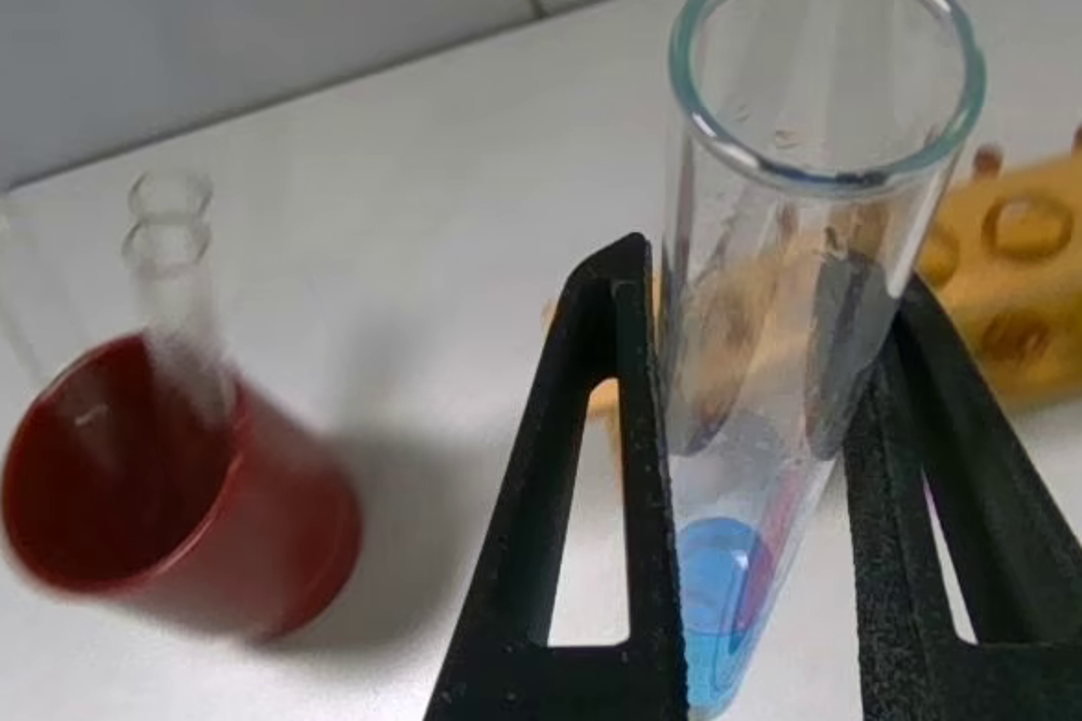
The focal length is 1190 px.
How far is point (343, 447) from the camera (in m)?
0.438
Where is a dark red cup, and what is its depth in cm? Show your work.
Position in the image: (129, 472)
Opposite edges: (17, 430), (351, 568)
Apparent size = √((351 − 17)² + (568 − 430)²) = 361 px
Real size ≈ 11.1 cm
Depth = focal length × real size / apparent size = 1190 × 11.1 / 361 = 36.6 cm
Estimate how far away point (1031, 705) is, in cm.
7.6
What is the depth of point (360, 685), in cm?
39.5
